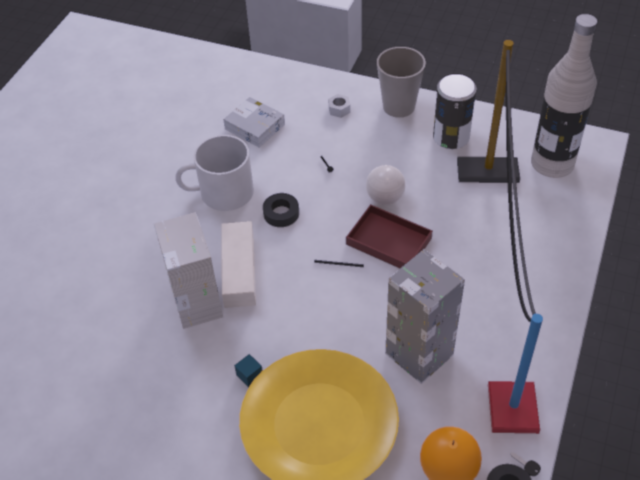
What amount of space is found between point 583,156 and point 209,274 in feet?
2.335

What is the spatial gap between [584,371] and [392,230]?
1006mm

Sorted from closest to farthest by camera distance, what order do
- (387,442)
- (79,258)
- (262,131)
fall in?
(387,442) < (79,258) < (262,131)

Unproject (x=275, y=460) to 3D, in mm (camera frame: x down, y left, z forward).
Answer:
(299, 60, 1215)

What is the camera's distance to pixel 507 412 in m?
1.246

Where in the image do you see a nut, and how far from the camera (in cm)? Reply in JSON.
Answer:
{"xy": [339, 105], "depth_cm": 168.0}

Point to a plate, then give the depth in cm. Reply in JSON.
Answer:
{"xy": [319, 417], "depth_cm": 126.3}

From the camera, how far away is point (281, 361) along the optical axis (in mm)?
1303

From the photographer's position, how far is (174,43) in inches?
71.45

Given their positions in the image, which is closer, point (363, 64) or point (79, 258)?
point (79, 258)

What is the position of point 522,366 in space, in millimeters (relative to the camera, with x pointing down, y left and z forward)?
(165, -264, 1166)

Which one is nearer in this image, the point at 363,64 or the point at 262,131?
the point at 262,131

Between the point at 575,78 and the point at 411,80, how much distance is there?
0.988ft

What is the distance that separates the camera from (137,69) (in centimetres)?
176.7

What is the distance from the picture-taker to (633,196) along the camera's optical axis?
261.6cm

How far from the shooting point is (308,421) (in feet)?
4.132

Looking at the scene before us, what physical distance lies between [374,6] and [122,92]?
5.621ft

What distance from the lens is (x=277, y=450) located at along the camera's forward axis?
123.0cm

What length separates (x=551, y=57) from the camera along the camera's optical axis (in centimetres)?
302.5
